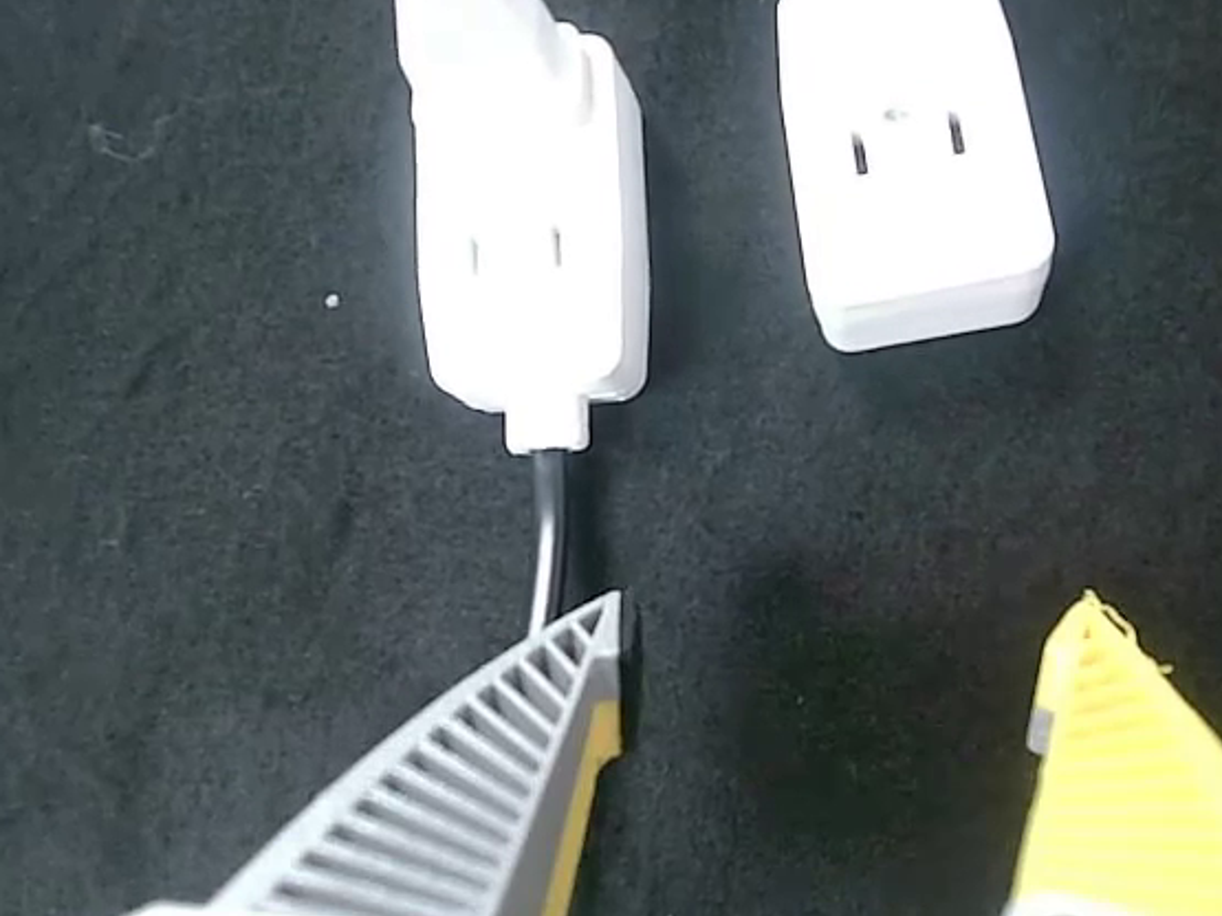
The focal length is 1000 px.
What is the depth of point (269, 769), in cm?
15.1
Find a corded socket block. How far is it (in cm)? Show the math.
Position in the image: (529, 236)
Endpoints: (414, 209), (644, 181)
Size in the image = √((644 − 414)² + (209 − 181)²) = 232 px
Physical size ≈ 3.2 cm
Depth = focal length × physical size ÷ size in the image = 1000 × 3.2 ÷ 232 = 13.8 cm
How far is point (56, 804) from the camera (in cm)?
15.7
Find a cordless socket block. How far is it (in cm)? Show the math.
Position in the image: (917, 150)
Endpoints: (790, 160), (1029, 124)
Size in the image = √((1029 − 790)² + (160 − 124)²) = 242 px
Physical size ≈ 2.9 cm
Depth = focal length × physical size ÷ size in the image = 1000 × 2.9 ÷ 242 = 12.0 cm
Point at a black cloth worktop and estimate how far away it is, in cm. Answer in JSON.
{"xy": [199, 456], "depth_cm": 16.1}
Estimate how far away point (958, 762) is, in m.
0.134
